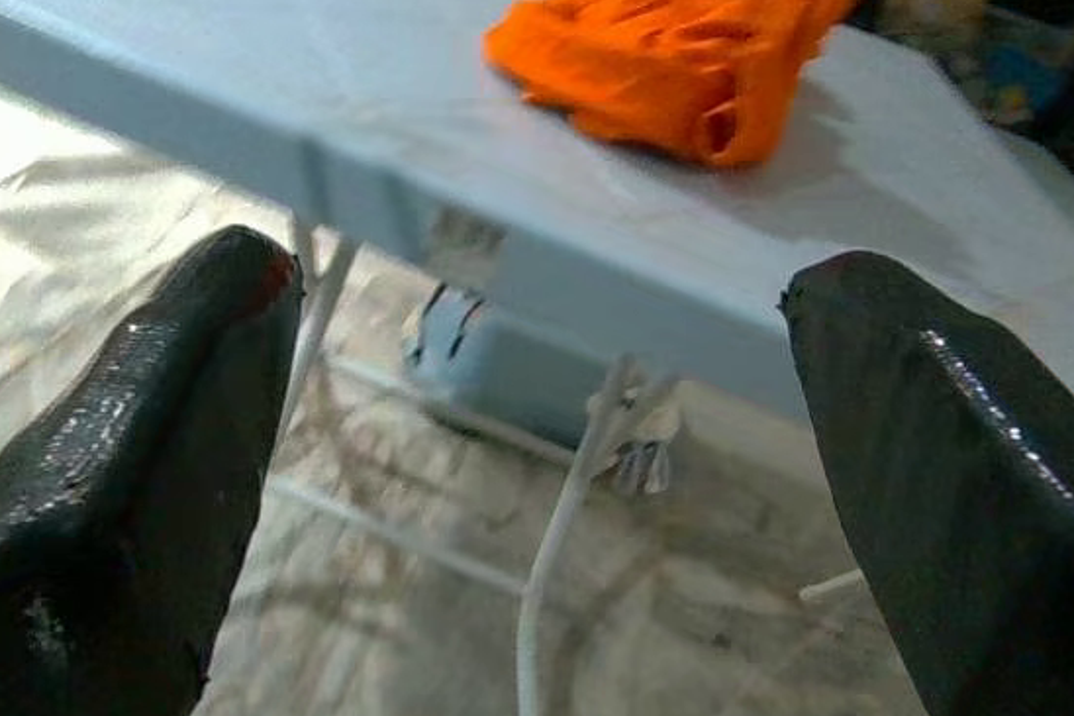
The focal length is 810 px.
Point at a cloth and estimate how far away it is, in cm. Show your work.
Position in the image: (679, 53)
Opposite edges: (489, 55), (816, 47)
Size in the image = √((816 − 489)² + (55 − 47)²) = 327 px
Actual size ≈ 16.8 cm
Distance from the camera = focal length × actual size / size in the image = 810 × 16.8 / 327 = 41.6 cm
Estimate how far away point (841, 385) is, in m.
0.088
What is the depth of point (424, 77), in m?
0.408
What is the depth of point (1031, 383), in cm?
6.8
